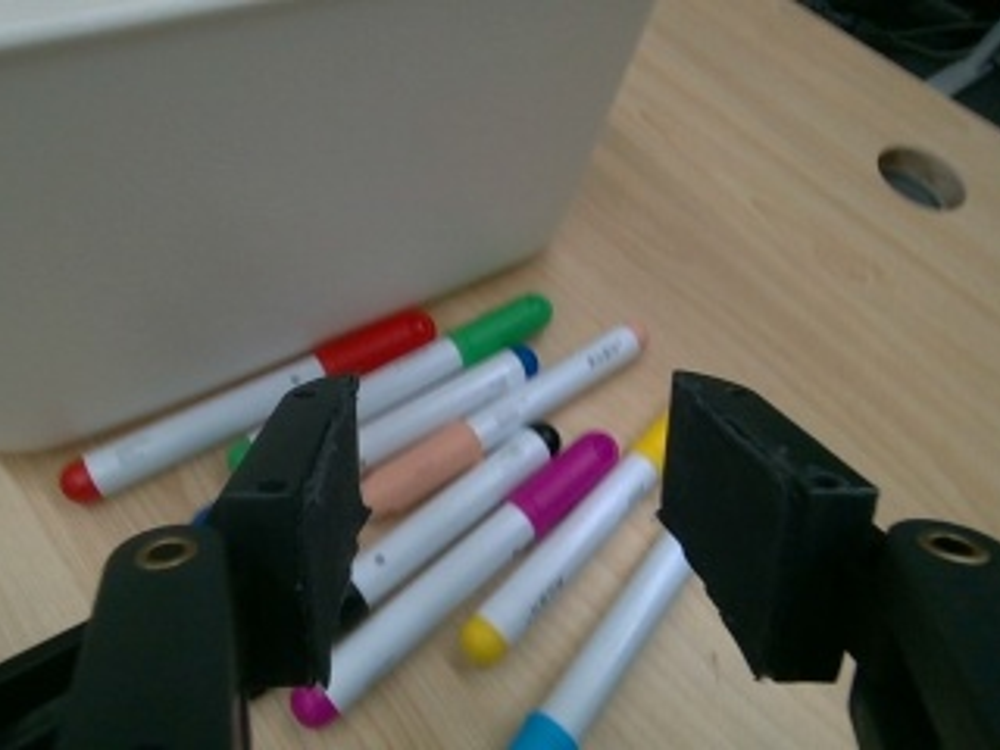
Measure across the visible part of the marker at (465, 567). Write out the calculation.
Physical size ≈ 13.3 cm
Edges: (298, 715), (612, 438)
Apparent size = √((612 - 298)² + (715 - 438)²) = 419 px
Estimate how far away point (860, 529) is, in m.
0.069
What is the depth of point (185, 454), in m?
0.223
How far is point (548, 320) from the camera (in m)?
0.270
